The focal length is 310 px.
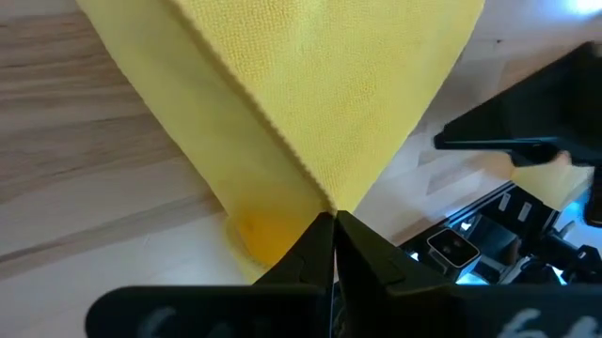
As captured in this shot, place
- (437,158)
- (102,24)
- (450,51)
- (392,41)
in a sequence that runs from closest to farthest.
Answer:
(102,24) < (392,41) < (450,51) < (437,158)

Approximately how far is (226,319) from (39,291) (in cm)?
15.4

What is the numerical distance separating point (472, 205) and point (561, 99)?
24.3 centimetres

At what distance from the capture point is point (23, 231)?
122 millimetres

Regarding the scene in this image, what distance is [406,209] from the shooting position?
0.296 meters

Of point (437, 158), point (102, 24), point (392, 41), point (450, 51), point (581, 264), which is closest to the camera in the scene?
point (102, 24)

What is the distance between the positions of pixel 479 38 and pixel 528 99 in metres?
0.088

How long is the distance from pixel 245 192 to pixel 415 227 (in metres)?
0.230

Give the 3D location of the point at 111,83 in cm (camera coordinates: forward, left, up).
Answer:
(11.6, 7.4, 3.4)

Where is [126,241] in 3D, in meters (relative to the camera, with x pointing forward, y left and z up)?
(0.149, 0.087, -0.034)

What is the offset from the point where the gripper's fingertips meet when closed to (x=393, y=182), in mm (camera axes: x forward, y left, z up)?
(152, -67, 10)

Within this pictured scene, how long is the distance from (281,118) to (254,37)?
3.7 cm

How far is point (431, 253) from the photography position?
0.315 metres

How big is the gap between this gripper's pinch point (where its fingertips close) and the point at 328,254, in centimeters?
3.8

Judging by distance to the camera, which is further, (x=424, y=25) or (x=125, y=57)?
(x=424, y=25)

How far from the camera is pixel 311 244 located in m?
0.077

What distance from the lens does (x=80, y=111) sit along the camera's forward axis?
4.52 inches

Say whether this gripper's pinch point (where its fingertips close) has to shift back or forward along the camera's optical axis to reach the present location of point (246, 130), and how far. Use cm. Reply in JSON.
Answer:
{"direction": "forward", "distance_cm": 2.8}

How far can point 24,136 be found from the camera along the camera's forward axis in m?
0.109

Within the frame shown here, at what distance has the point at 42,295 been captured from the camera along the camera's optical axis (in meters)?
0.138

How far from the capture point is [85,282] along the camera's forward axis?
5.76 inches

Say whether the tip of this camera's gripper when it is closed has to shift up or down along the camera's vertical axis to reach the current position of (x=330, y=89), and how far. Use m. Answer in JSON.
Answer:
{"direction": "up", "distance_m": 0.062}

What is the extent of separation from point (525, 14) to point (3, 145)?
1.165 ft

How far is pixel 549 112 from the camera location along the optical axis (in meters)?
0.172

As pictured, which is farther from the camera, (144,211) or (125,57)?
(144,211)

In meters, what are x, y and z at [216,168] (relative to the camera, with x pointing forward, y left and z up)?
(0.148, 0.042, 0.002)

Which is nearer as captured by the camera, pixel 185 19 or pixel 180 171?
pixel 185 19
